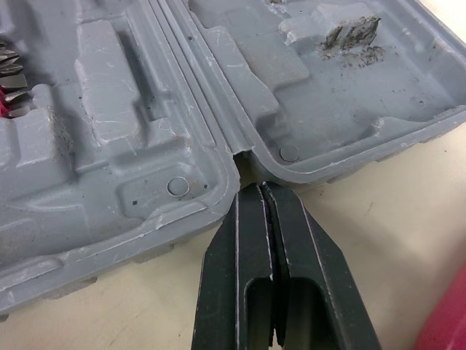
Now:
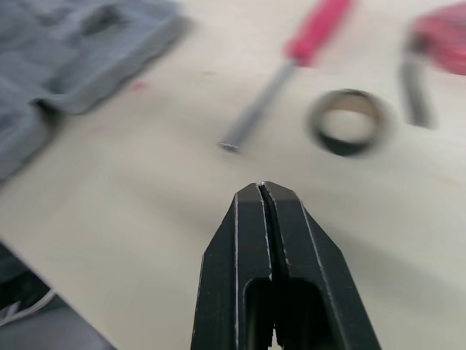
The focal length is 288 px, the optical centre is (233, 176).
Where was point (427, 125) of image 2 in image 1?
out of view
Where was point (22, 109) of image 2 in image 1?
out of view
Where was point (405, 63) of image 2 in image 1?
out of view
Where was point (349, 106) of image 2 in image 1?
out of view
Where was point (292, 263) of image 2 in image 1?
on the gripper
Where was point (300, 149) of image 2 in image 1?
out of view
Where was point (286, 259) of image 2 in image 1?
on the gripper
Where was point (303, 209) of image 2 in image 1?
on the gripper
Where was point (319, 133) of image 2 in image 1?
out of view
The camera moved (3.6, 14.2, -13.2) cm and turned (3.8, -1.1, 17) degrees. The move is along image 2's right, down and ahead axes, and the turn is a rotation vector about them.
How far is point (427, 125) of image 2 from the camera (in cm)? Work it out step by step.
Match in image 1: out of view, so can't triangulate
Depth by eye: about 17.6 cm
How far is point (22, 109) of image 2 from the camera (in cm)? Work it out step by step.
Match in image 1: out of view, so can't triangulate
Depth by eye: about 18.3 cm
